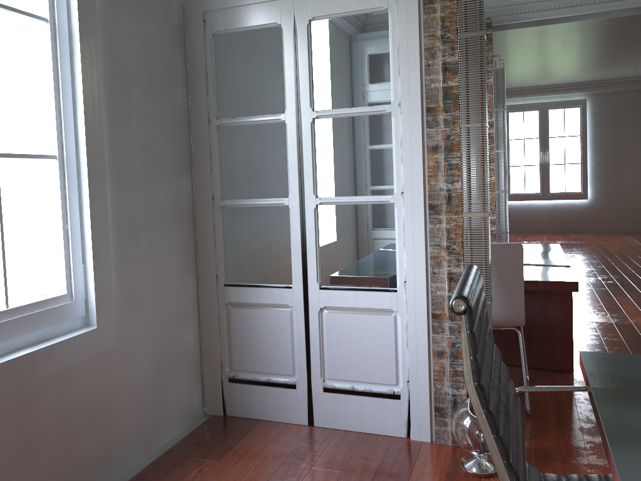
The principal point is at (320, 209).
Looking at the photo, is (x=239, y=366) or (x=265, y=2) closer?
(x=265, y=2)

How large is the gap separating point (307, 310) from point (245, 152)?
89 cm

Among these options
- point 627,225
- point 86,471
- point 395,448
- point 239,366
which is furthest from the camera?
point 627,225

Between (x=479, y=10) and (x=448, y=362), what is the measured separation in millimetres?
1593

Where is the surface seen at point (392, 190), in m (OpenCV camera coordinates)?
(0.34, -0.09, 2.66)

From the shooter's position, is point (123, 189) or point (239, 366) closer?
point (123, 189)

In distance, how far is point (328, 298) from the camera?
2.79m

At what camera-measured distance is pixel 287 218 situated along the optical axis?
2.86m

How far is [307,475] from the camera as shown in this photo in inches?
94.4

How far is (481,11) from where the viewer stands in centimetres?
241

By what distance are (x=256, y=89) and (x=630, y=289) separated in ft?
15.9

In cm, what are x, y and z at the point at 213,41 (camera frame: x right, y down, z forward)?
(-57, -89, 294)

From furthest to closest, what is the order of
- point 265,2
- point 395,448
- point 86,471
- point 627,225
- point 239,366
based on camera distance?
point 627,225
point 239,366
point 265,2
point 395,448
point 86,471

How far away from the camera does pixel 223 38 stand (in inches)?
115

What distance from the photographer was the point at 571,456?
2.46 metres

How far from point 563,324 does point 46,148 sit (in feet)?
10.1

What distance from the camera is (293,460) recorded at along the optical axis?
2.53 meters

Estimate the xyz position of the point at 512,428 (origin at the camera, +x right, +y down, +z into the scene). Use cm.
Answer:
(43, 49, 124)

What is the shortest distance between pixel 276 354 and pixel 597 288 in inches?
173

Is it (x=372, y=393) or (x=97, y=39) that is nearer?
(x=97, y=39)

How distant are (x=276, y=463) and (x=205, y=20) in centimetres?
223

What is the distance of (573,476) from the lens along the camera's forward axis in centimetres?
151

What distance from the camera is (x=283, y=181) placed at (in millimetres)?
2855
